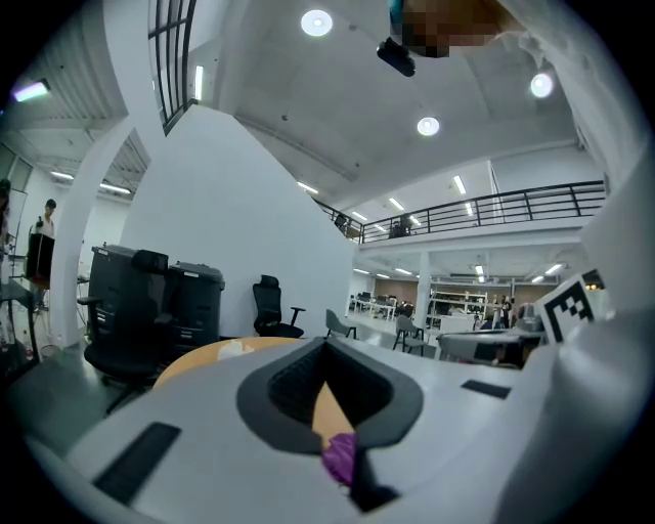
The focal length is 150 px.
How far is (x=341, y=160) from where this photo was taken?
203.86 inches

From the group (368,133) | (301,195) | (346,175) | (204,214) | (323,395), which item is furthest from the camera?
(346,175)

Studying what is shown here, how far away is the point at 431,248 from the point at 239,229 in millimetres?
4145

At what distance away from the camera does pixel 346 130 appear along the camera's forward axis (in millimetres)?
3946

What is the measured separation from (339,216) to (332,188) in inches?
98.56

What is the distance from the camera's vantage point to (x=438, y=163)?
3.41 meters

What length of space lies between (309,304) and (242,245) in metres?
1.50

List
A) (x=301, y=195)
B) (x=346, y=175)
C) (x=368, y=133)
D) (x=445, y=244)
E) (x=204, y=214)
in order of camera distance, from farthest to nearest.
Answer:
(x=346, y=175), (x=368, y=133), (x=445, y=244), (x=301, y=195), (x=204, y=214)

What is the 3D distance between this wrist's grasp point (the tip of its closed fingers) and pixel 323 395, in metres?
0.52

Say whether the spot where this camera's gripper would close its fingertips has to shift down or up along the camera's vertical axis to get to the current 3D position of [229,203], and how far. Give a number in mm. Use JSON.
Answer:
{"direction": "up", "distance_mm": 871}

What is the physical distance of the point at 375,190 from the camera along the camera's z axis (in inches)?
210.33

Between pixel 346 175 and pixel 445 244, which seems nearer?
pixel 445 244

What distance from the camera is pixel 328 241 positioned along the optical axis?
296.1 cm

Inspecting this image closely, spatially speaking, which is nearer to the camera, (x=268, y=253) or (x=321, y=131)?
(x=268, y=253)

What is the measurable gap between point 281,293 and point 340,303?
1320mm

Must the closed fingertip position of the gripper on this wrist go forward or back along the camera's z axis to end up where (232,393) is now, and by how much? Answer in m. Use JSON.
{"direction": "back", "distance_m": 0.065}

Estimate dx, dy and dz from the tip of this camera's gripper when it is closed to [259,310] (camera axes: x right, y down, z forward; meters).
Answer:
(-0.845, 0.587, 1.732)

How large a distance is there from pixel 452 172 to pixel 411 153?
1.61 meters

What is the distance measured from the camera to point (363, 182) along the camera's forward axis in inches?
221.42

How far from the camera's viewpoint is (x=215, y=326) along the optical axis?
50.85 inches

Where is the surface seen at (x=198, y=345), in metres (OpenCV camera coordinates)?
(-1.202, 0.806, 1.110)

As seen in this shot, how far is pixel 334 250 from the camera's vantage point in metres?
3.06

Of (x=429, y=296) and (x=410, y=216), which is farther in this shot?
(x=410, y=216)

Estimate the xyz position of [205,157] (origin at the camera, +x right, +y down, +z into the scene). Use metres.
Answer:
(-1.731, -1.506, 1.647)

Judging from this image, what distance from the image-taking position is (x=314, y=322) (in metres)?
2.75

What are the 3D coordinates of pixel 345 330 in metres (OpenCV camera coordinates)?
(0.269, 0.904, 1.898)

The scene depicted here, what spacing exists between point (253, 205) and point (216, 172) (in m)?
0.74
